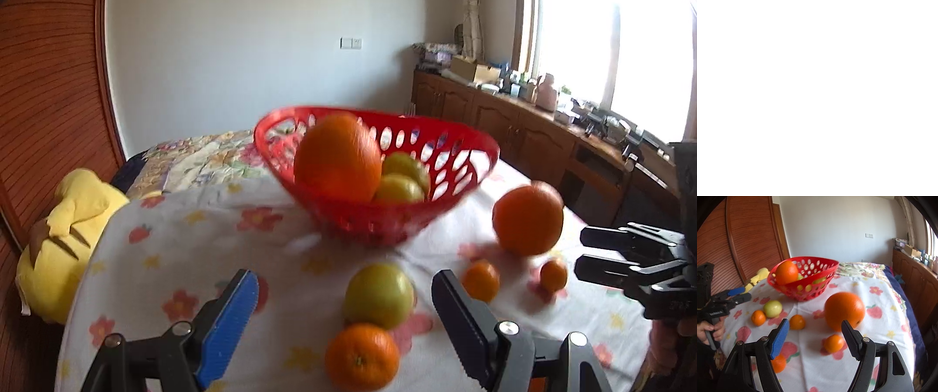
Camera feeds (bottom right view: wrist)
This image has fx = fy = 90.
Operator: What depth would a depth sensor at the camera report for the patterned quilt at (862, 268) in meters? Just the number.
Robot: 1.044
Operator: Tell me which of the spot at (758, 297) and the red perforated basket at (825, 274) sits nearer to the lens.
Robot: red perforated basket at (825, 274)
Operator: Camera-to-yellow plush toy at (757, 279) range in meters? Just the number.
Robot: 0.672
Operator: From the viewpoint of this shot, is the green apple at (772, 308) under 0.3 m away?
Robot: yes
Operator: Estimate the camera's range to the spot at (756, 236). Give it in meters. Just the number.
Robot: 0.757
